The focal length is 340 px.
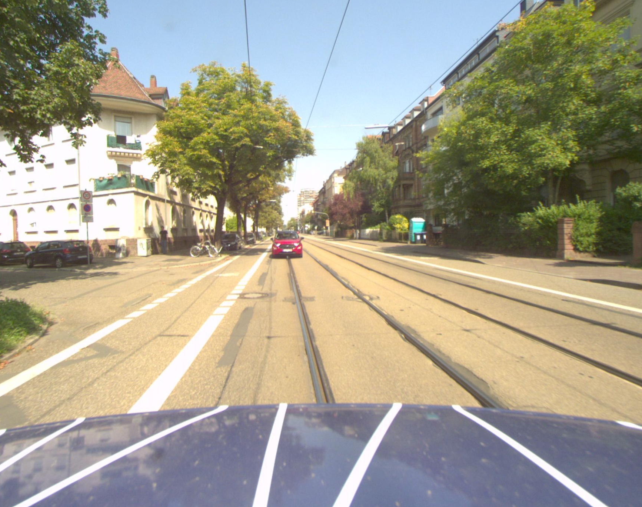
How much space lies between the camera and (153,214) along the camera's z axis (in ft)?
70.6

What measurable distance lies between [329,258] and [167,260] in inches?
379

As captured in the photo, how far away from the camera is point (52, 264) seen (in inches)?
614

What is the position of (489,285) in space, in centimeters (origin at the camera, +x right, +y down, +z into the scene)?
(499, 93, 1096)

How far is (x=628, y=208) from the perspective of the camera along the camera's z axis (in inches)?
461

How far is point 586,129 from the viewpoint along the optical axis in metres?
15.9

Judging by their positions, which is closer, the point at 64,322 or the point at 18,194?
the point at 64,322

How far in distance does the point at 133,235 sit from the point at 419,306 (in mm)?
17272

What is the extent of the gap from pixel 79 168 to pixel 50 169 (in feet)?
11.6

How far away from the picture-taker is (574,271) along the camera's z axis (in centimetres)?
1335

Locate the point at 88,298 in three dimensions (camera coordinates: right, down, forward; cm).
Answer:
(-664, 127, 894)

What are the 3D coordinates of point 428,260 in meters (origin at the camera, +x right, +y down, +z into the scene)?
(5.80, 0.31, 19.71)

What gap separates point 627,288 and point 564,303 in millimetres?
2905

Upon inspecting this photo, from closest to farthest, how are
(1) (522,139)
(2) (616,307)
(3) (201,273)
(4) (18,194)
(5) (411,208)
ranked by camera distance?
(2) (616,307)
(3) (201,273)
(1) (522,139)
(4) (18,194)
(5) (411,208)

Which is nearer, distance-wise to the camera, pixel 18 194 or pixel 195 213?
pixel 18 194

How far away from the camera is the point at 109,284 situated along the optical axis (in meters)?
11.1

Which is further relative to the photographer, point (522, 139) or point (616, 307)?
point (522, 139)

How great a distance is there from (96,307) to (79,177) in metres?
16.5

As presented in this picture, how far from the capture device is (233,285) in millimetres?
10505

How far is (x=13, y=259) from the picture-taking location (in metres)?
17.7

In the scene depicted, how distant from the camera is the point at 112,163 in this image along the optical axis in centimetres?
2081

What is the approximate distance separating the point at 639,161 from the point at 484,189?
6098mm

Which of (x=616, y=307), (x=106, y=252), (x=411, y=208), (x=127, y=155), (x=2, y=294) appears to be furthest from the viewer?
(x=411, y=208)
